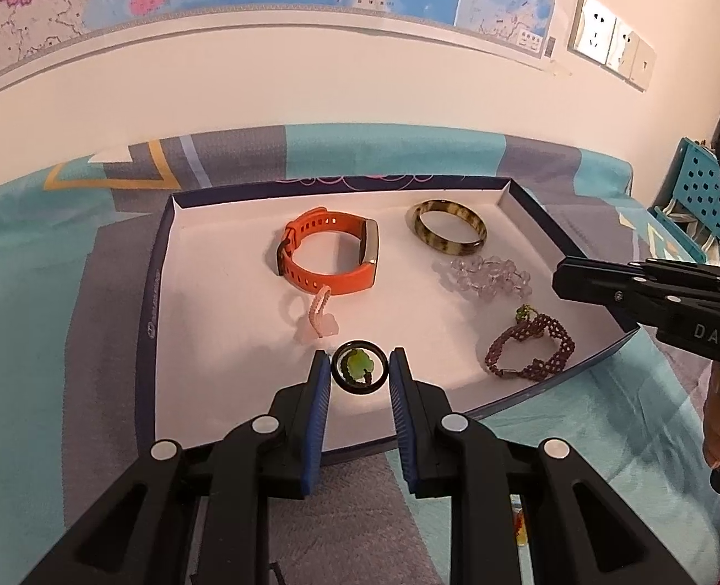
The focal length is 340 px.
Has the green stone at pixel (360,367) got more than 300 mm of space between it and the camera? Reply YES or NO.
NO
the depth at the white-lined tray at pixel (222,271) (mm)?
201
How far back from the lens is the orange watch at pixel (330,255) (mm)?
224
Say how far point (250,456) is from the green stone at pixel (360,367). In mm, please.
91
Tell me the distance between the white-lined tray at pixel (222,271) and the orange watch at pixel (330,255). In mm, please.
72
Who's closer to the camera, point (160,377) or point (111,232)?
point (160,377)
